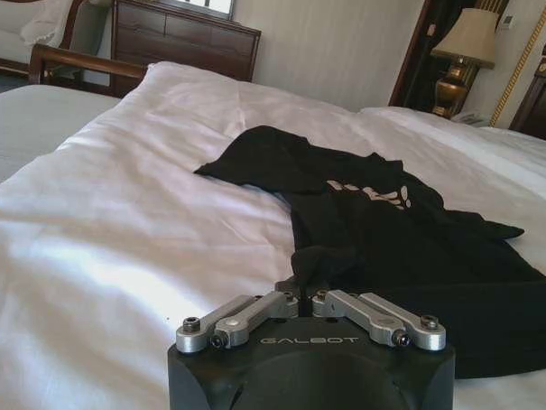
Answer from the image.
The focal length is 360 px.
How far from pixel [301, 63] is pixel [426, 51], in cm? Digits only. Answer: 122.9
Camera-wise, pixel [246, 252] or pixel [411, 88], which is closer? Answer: pixel [246, 252]
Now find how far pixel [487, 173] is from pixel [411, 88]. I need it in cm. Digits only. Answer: 291.1
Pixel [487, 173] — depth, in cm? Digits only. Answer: 102.4
